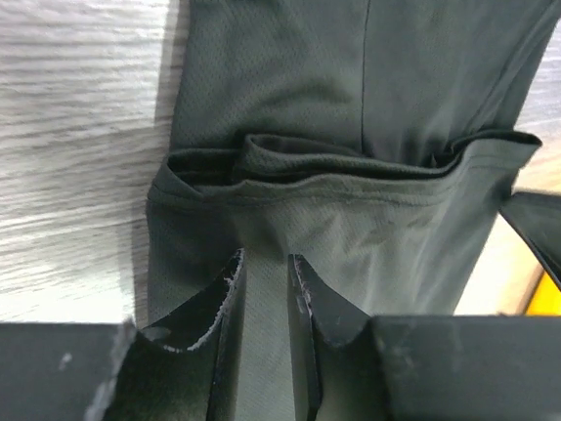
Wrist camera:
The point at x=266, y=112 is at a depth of 5 in.
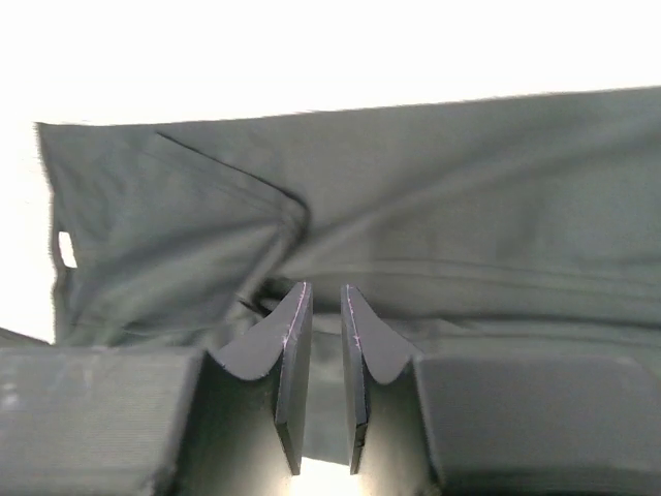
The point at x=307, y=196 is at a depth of 10 in.
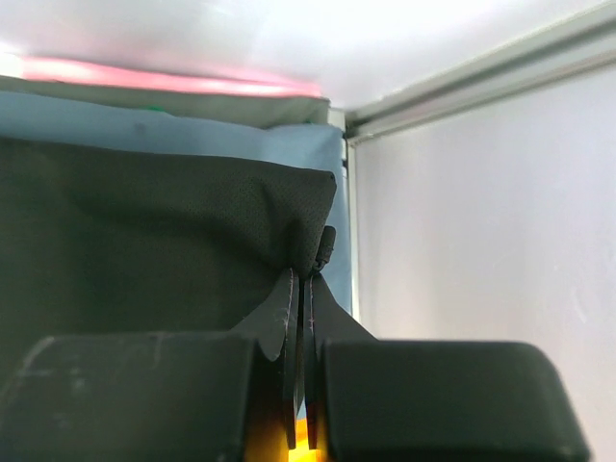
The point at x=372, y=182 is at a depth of 16 in.
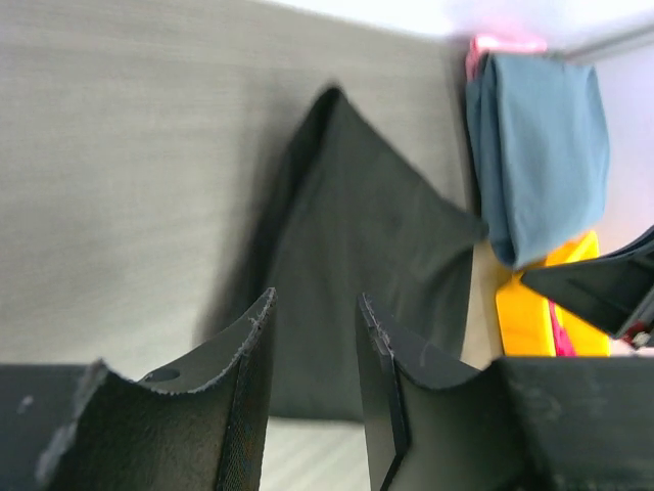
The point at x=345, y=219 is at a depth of 10 in.
